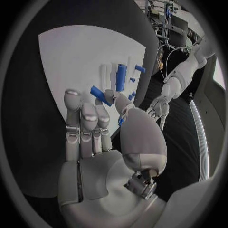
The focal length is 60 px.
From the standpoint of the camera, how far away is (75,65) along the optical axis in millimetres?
92

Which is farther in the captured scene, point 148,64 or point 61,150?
point 148,64

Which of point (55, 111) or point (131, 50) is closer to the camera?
point (55, 111)

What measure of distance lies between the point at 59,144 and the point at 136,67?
346 mm

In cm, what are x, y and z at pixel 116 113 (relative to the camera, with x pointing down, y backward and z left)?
(-0.1, -30.0, -2.2)

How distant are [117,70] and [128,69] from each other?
60 millimetres

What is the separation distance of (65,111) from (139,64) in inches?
13.31

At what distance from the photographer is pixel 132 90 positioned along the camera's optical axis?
32.5 centimetres

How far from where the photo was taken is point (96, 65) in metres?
0.12

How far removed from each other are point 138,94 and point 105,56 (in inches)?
16.33

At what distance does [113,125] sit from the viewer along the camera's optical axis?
348 mm

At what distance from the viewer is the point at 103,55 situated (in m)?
0.12

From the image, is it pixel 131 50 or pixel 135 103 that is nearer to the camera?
pixel 131 50

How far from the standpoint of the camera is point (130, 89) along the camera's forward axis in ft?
0.98

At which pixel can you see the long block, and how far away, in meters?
(121,77), 0.162 meters

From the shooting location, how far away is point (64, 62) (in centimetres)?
7.5

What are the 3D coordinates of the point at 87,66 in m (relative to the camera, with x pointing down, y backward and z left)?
(-0.076, -0.110, 0.049)

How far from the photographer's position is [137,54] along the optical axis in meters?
0.21
